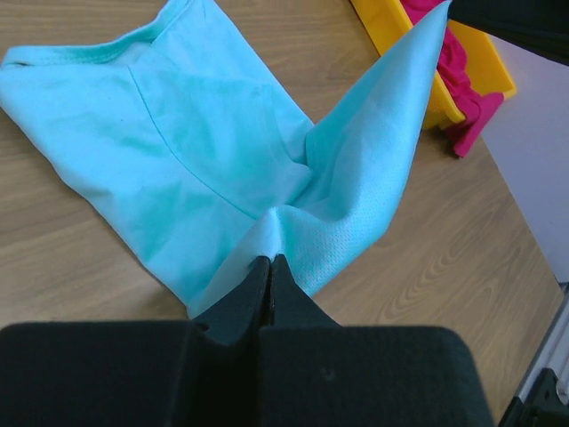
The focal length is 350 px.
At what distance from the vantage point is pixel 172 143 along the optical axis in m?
0.278

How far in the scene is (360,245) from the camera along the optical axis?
0.514 feet

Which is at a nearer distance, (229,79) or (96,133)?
(96,133)

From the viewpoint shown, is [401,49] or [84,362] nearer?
[84,362]

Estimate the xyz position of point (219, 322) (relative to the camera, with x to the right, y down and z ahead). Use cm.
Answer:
(-1.5, 2.3, 7.7)

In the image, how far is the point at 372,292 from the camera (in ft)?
1.185

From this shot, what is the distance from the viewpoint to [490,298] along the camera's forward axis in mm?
472

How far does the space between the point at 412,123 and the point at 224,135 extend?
0.176 meters

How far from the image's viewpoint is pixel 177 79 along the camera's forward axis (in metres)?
0.289

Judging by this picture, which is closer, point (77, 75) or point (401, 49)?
point (401, 49)

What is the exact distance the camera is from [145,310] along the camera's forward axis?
24.3cm

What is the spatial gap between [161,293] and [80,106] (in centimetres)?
14.5

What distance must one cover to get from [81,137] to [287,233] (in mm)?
177

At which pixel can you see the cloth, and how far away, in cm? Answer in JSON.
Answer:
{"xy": [204, 142], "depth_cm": 29.2}

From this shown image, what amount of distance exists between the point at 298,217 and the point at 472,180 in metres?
0.480

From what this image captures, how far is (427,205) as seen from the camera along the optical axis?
0.457 meters

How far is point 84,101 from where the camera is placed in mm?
246

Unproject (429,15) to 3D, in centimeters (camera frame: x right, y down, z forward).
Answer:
(8.6, -12.1, 20.7)
